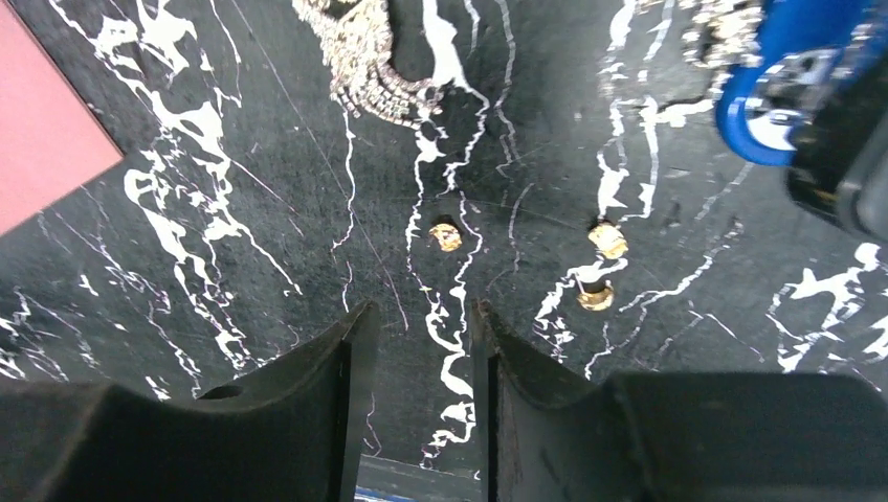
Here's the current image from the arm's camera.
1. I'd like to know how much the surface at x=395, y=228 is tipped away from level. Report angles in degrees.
0°
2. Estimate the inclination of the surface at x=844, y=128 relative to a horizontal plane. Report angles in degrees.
88°
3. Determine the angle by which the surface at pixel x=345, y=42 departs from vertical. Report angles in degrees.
76°
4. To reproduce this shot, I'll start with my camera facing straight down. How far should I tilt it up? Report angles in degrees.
40°
